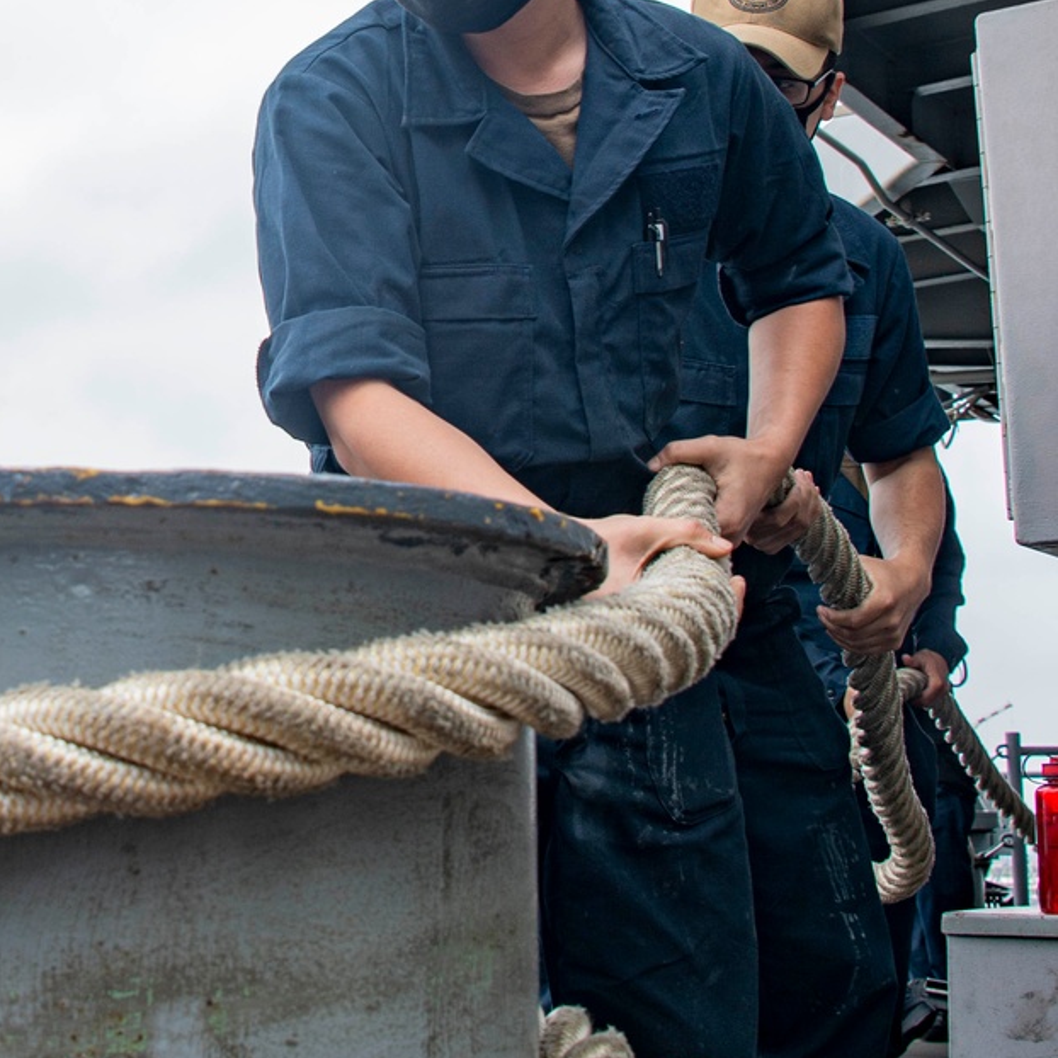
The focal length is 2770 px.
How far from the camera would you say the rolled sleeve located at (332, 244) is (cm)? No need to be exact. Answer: Approx. 237 centimetres
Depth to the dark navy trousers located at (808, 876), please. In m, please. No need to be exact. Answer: Approx. 2.75 metres
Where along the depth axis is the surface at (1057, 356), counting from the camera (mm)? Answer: Approx. 3676 millimetres
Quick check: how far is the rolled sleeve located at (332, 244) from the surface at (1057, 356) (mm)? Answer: Approx. 1659 millimetres
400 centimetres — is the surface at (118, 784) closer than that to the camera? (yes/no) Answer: Yes
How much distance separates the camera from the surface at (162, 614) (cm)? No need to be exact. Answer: Approx. 167 centimetres
